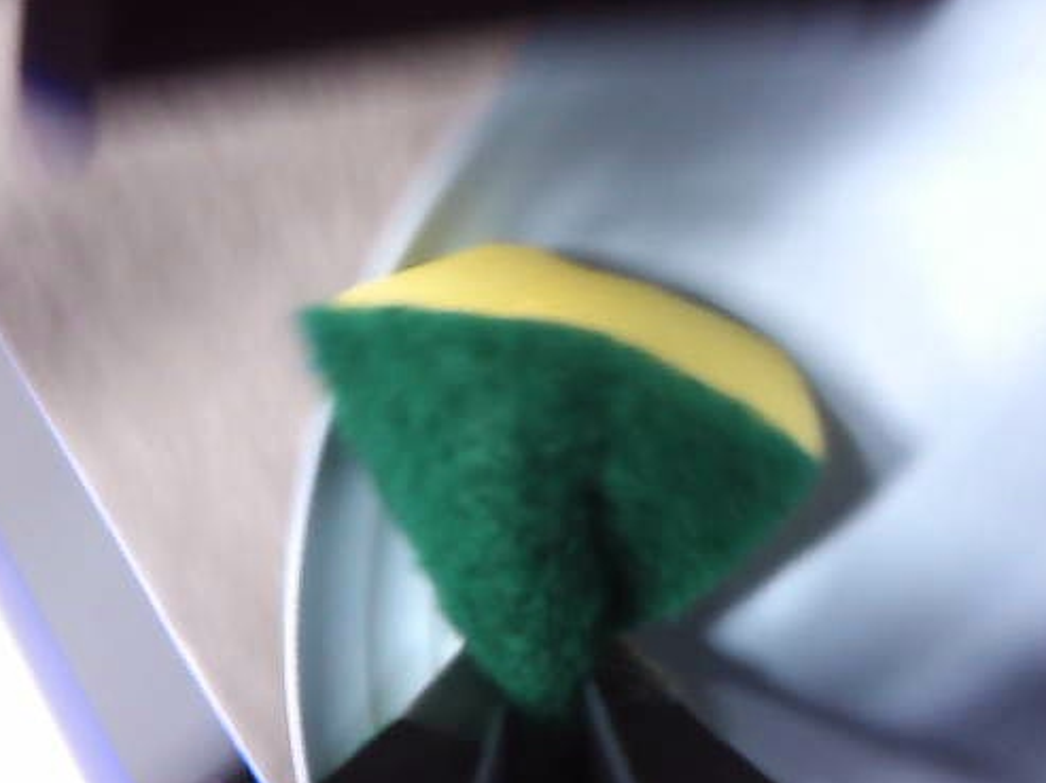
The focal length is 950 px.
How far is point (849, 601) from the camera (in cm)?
15.8
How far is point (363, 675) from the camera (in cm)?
19.5
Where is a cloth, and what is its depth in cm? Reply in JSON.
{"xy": [571, 453], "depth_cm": 12.1}
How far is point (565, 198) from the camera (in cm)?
15.9
